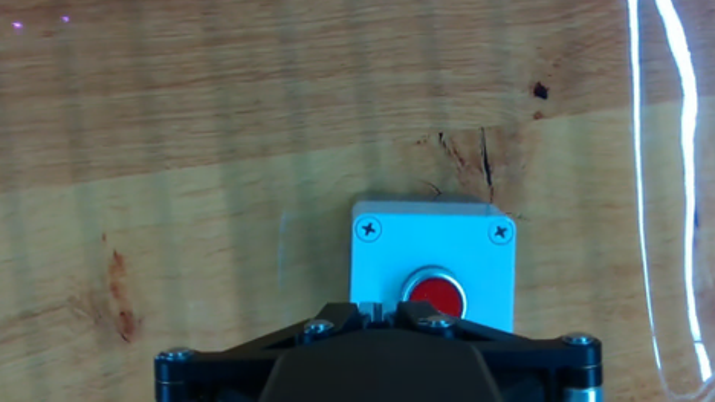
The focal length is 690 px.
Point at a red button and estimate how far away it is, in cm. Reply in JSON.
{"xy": [433, 289], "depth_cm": 30.1}
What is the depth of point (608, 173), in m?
0.399
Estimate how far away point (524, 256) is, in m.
0.399
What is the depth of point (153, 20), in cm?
38.4
